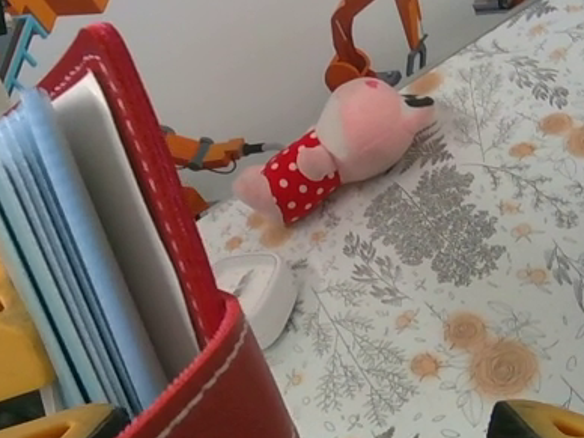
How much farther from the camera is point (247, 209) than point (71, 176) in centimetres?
57.3 cm
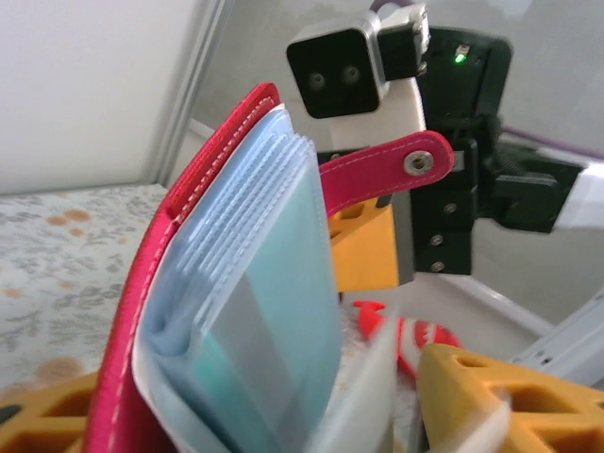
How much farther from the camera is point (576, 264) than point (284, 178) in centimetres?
60.4 cm
